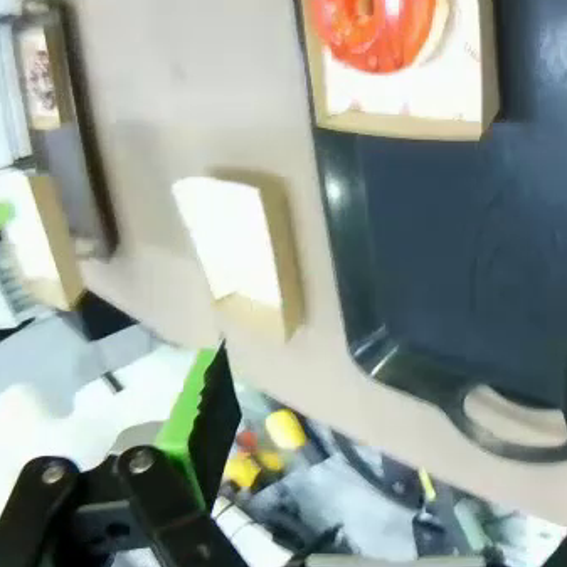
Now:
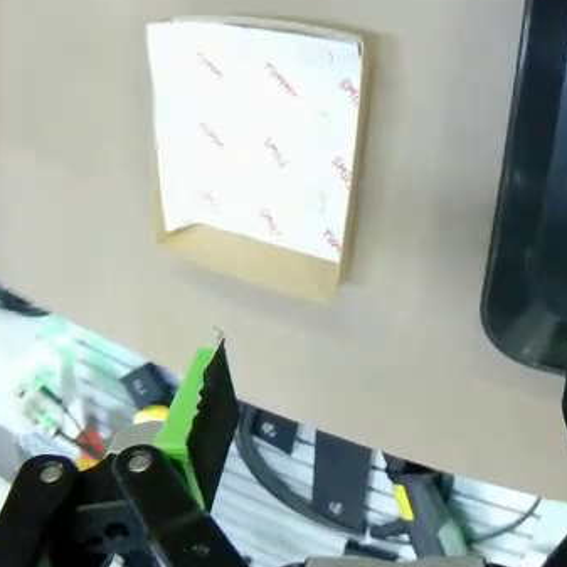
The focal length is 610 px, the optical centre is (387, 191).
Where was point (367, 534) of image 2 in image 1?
[423, 509]
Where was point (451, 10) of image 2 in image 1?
[308, 161]
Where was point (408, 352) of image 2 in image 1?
[343, 371]
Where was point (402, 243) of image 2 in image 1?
[322, 303]
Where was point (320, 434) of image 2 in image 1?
hidden
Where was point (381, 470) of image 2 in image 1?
hidden
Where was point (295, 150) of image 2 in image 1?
[263, 248]
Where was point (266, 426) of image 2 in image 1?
hidden
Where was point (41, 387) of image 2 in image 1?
hidden
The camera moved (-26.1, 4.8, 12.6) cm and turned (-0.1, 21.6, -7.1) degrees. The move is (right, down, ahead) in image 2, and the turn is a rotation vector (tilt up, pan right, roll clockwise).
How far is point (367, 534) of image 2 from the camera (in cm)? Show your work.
In image 1: (423, 509)
Lens distortion: too large to triangulate
Estimated depth: about 58.4 cm
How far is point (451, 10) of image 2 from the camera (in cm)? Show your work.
In image 1: (308, 161)
Lens distortion: too large to triangulate
Estimated depth: about 29.5 cm
